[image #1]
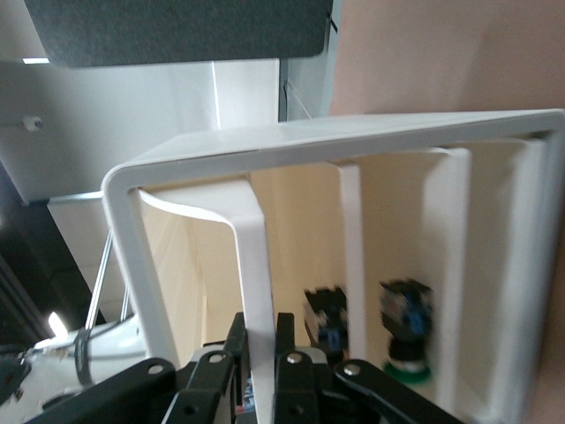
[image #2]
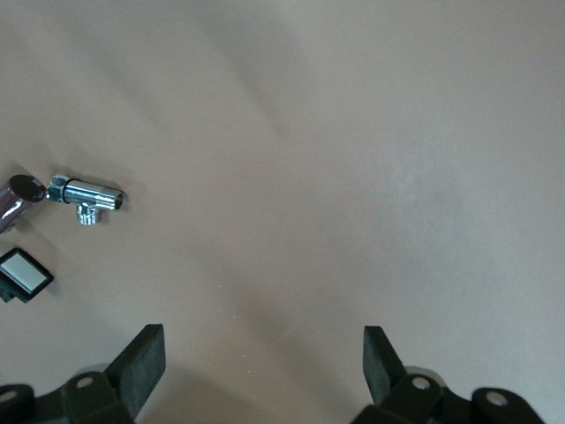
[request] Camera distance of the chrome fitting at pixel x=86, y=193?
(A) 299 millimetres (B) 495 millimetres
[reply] A
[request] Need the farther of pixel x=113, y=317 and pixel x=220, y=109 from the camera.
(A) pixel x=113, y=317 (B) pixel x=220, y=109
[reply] A
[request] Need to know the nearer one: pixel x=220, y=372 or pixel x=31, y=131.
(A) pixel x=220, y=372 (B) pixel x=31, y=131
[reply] B
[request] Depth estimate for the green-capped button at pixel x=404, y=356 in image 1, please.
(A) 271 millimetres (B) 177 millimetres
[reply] A
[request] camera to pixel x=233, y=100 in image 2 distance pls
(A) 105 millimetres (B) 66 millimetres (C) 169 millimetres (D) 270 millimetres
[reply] D
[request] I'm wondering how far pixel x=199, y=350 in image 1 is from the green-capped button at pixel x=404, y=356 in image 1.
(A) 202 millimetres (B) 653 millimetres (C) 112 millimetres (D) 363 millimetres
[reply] A
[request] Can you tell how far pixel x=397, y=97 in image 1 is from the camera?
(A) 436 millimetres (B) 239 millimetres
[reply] A
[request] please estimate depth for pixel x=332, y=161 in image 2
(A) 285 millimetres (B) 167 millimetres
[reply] A
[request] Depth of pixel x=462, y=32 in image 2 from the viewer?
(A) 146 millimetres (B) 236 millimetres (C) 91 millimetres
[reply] B
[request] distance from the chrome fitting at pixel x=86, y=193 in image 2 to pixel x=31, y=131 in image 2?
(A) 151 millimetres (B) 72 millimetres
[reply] B
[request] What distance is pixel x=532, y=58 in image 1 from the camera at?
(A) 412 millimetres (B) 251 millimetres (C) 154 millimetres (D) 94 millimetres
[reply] B
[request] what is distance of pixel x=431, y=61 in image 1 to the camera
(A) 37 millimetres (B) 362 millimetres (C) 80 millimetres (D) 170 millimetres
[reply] B
